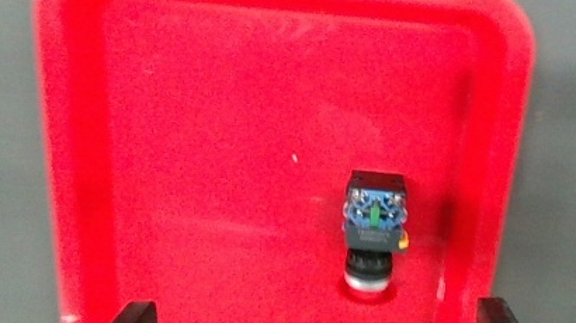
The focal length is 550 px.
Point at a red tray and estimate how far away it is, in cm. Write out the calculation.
Pixel: (181, 139)
Opposite edges: (50, 195), (501, 235)
Size in the image = sqrt((501 - 50)^2 + (235 - 195)^2) = 453 px
True size: about 27.1 cm
Distance = focal length * true size / size in the image = 550 * 27.1 / 453 = 32.9 cm
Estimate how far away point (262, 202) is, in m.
0.35
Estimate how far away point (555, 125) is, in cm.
32.6
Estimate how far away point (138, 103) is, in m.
0.33
